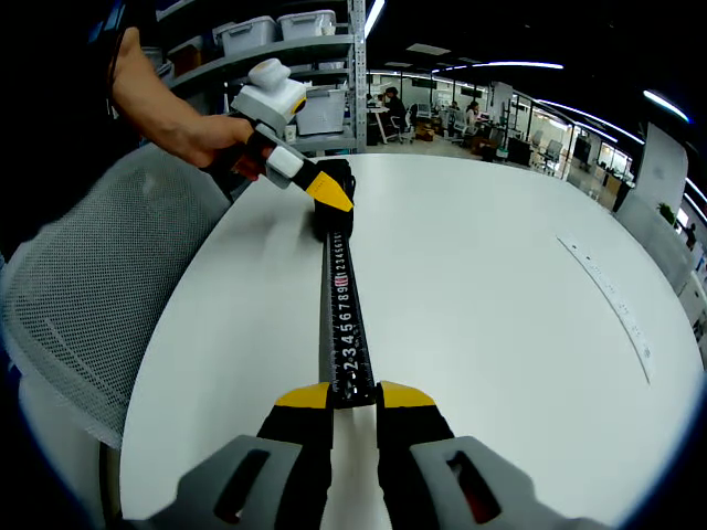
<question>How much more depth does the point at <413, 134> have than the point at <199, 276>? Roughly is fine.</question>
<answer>About 3949 millimeters</answer>
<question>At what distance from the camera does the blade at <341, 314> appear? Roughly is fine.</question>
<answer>About 156 millimeters</answer>
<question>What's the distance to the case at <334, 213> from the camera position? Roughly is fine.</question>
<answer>About 254 millimeters</answer>
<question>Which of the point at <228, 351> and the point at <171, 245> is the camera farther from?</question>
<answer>The point at <171, 245></answer>
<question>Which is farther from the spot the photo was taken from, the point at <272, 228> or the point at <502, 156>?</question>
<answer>The point at <502, 156></answer>
